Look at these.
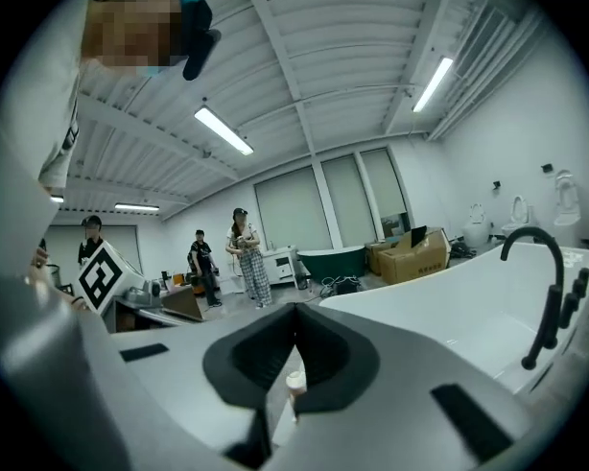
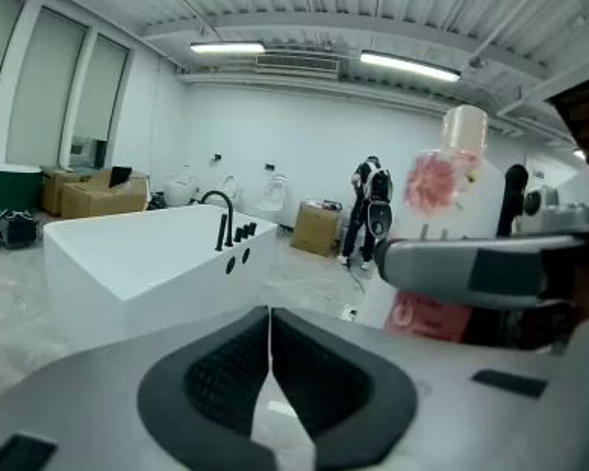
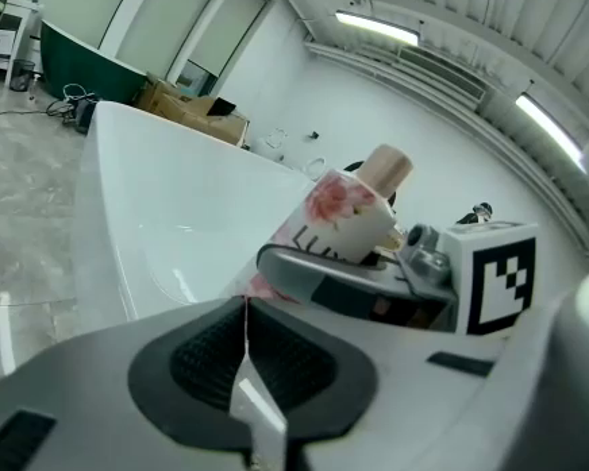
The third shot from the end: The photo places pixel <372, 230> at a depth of 304cm.
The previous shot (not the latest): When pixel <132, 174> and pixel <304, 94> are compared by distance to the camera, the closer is pixel <132, 174>.
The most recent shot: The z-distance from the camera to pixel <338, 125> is 344cm.
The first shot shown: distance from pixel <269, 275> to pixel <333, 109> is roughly 352cm
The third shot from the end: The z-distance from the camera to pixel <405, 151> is 262cm.
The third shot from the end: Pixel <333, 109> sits 201cm from the camera.
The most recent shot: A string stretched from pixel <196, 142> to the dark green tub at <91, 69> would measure 180cm.
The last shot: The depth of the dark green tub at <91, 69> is 87cm.
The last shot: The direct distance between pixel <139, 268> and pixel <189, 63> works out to 358cm.
